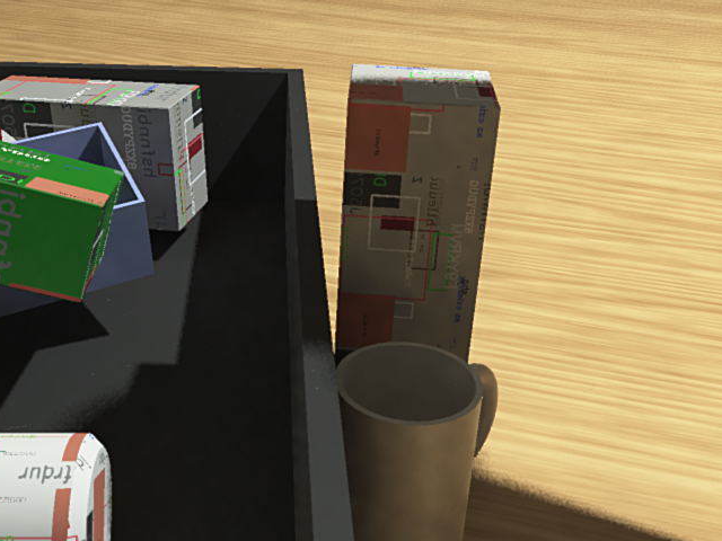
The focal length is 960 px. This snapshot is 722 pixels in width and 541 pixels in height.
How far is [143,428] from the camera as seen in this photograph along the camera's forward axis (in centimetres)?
54.3

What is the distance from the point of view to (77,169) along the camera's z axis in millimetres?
550

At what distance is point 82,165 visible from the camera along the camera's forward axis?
0.57 metres

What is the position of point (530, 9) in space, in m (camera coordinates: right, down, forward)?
(0.289, -0.446, 1.644)

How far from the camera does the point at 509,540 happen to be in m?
0.49

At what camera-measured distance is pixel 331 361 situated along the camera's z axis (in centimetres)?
40.3

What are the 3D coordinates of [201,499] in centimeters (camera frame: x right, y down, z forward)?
(-8.3, 11.9, 49.3)

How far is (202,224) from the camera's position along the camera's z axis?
793 mm

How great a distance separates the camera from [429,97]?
471 mm

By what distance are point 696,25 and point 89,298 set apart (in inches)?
49.52

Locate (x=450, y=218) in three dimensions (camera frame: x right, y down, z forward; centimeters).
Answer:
(4.6, -2.7, 49.0)

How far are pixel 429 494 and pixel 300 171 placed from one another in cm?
24.0

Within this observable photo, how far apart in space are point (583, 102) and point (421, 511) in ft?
2.76

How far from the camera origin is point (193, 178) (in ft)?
2.41

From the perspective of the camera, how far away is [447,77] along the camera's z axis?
505 mm

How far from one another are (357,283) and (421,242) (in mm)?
41

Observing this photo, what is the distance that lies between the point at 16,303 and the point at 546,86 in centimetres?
83.2

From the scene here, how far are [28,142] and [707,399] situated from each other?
18.33 inches

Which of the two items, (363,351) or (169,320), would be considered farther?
(169,320)
